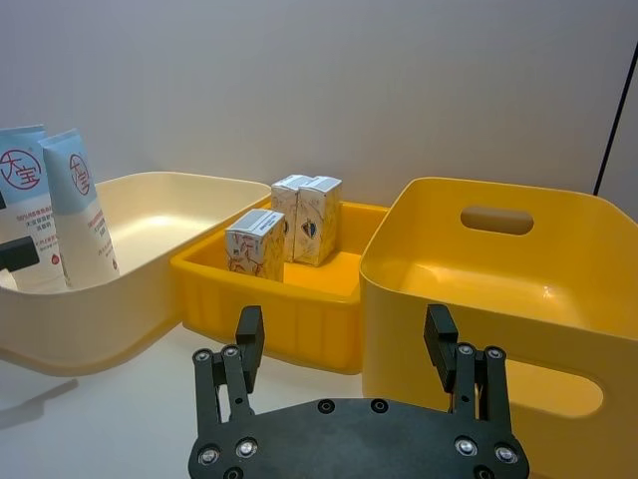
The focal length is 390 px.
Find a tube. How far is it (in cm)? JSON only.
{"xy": [90, 261], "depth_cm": 36.6}
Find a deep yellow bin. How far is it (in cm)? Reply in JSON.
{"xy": [532, 266], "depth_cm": 46.2}
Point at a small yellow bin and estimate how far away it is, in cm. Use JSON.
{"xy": [311, 309], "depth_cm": 30.5}
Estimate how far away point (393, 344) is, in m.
0.23
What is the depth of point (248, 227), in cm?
33.9
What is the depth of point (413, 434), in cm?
11.3
